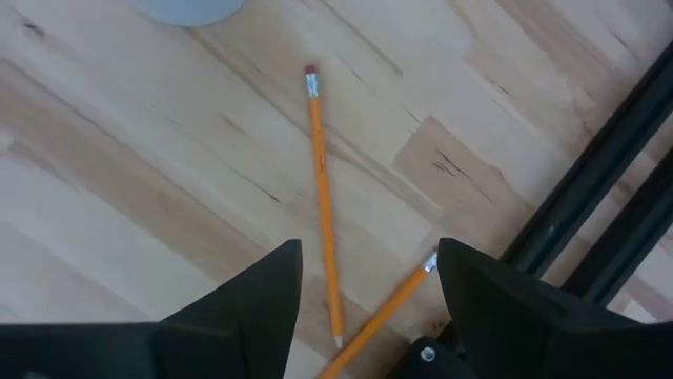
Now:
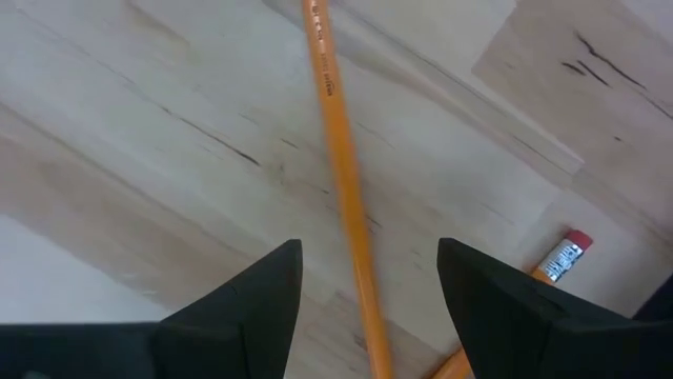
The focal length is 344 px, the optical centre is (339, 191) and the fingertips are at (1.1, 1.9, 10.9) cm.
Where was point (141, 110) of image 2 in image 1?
[221, 170]
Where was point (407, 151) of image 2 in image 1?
[358, 202]
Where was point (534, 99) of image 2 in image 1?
[420, 180]
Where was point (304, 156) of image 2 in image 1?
[305, 201]
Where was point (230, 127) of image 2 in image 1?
[269, 183]
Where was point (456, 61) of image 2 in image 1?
[384, 159]
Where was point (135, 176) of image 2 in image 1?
[212, 205]
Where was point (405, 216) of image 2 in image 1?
[354, 235]
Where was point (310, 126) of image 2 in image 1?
[310, 186]
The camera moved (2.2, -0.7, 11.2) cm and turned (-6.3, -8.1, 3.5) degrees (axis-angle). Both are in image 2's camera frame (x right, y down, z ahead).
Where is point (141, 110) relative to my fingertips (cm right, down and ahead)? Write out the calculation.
Match in image 1: (221, 170)
Lens distortion: small
Without the rotation = (221, 170) rotated by (6.3, 8.1, -3.5) degrees = (270, 139)
Disparity in x = 270 - 141 = 129 px
Pixels from centre = 270 - 339 = -69 px
Depth = (focal length * move right - pixels from centre * move ahead) / disparity = (344 * 2.2 - (-69) * 11.2) / 129 = (756.8 - (-772.8)) / 129 = 1529.6 / 129 = 11.9 cm
Right of the camera = (x - centre x) * depth / focal length = (141 - 339) * 11.9 / 344 = -6.8 cm
Down from the camera = (y - centre y) * depth / focal length = (110 - 191) * 11.9 / 344 = -2.8 cm
From the fingertips = (right, down, depth) - fingertips = (-6.8, -2.8, 11.9) - (1.1, 1.9, 10.9) = (-7.9, -4.7, 1.0) cm
Between the fingers? no
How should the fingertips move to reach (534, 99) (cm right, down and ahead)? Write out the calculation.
Match in image 1: (420, 180)
Lens distortion: small
Without the rotation = (420, 180) rotated by (6.3, 8.1, -3.5) degrees = (473, 134)
Disparity in x = 473 - 534 = -61 px
Pixels from centre = 473 - 339 = 134 px
Depth = (focal length * move right - pixels from centre * move ahead) / disparity = (344 * 2.2 - 134 * 11.2) / (-61) = (756.8 - 1500.8) / (-61) = -744 / (-61) = 12.2 cm
Right of the camera = (x - centre x) * depth / focal length = (534 - 339) * 12.2 / 344 = 6.9 cm
Down from the camera = (y - centre y) * depth / focal length = (99 - 191) * 12.2 / 344 = -3.3 cm
From the fingertips = (right, down, depth) - fingertips = (6.9, -3.3, 12.2) - (1.1, 1.9, 10.9) = (5.8, -5.2, 1.3) cm
Between the fingers? no
